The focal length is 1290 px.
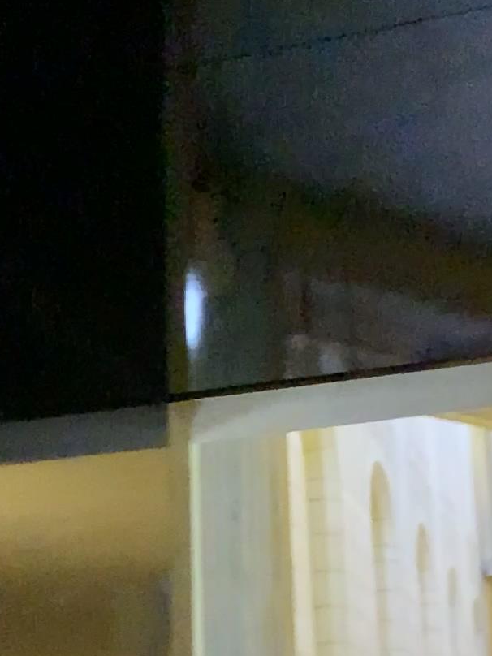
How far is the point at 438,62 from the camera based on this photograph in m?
1.80

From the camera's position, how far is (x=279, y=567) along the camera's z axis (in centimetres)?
297

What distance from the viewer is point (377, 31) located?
1715mm

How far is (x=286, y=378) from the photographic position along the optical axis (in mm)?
2997

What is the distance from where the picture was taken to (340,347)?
10.0 feet

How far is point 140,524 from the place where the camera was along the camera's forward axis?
252 cm

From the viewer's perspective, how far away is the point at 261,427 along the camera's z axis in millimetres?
3005

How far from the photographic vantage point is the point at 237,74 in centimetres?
186
